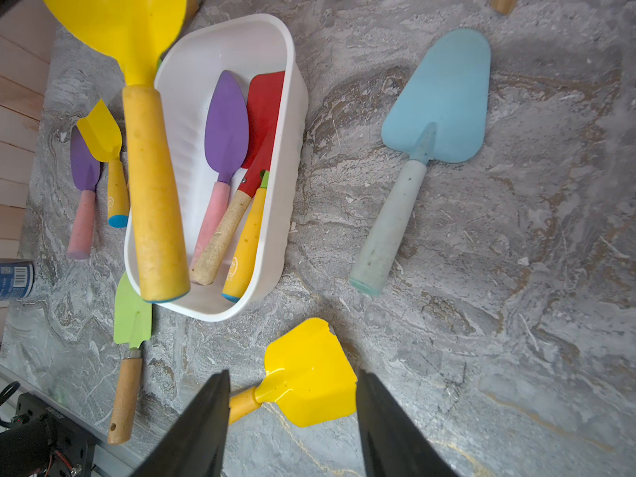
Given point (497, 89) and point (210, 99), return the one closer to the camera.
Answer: Point (497, 89).
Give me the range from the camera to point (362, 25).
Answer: 26.0 cm.
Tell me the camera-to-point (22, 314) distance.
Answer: 42.9 cm.
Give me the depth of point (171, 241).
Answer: 12.8 cm.
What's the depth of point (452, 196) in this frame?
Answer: 21.9 cm.
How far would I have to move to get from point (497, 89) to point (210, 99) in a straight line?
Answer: 28.3 cm.
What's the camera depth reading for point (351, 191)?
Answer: 24.8 cm.
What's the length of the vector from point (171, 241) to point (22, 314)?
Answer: 55.8 cm.
